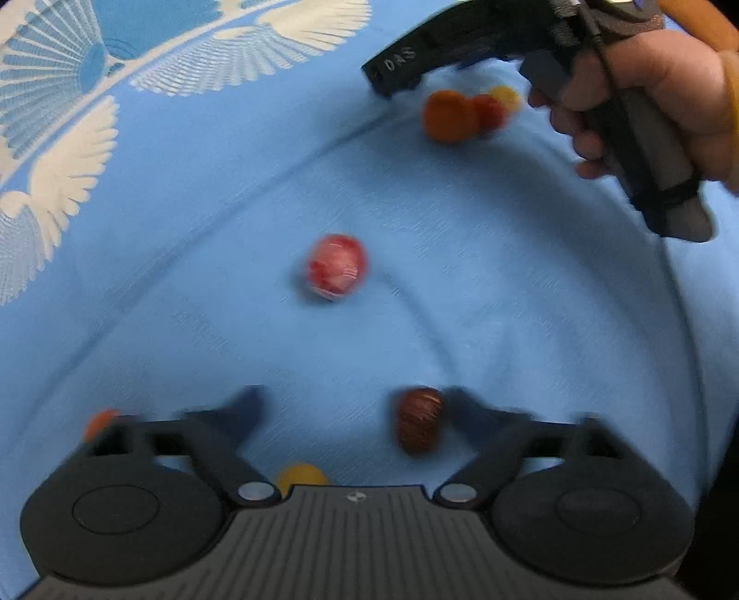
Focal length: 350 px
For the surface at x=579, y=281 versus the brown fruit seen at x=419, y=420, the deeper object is the surface at x=579, y=281.
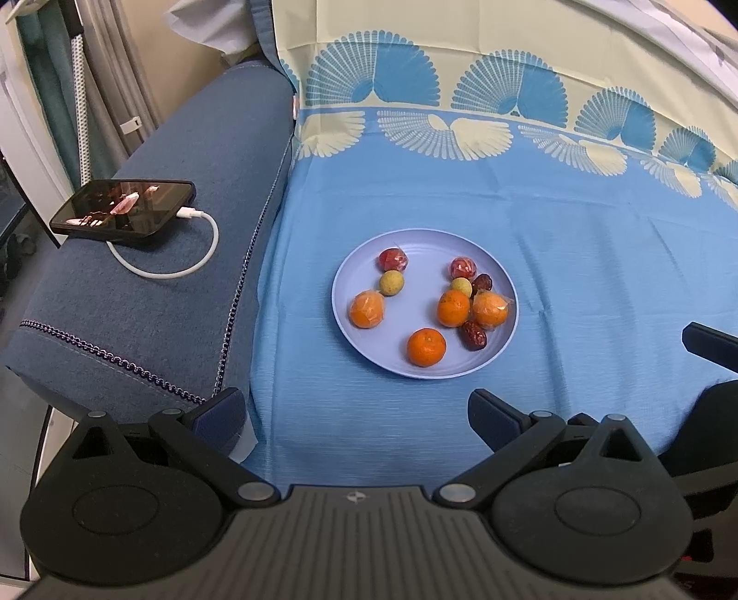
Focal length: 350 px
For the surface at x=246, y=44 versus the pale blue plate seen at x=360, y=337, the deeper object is the surface at x=246, y=44.
